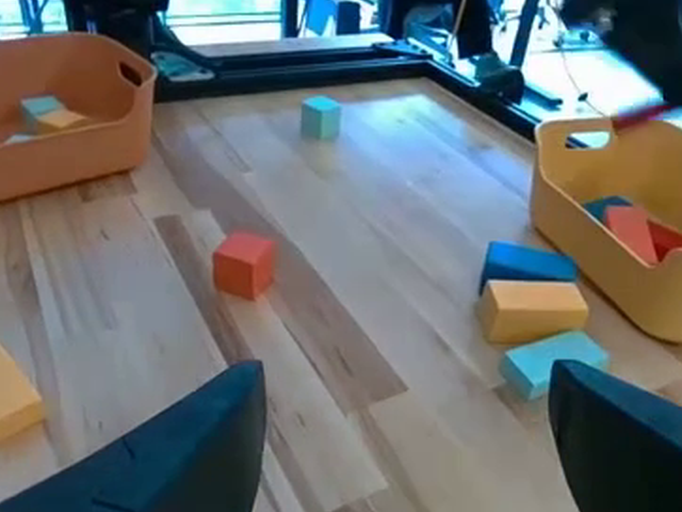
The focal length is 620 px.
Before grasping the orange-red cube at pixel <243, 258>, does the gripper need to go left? yep
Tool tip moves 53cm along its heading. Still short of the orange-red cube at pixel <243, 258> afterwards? nope
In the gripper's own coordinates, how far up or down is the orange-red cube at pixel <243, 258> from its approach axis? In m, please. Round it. The gripper should go 0.07m down.
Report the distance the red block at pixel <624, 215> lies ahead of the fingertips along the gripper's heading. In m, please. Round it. The red block at pixel <624, 215> is 0.37m ahead.
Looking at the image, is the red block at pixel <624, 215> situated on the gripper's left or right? Right, judging by the image.
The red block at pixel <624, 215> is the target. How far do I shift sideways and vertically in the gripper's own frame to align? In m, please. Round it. The gripper should go 0.20m right and 0.06m down.
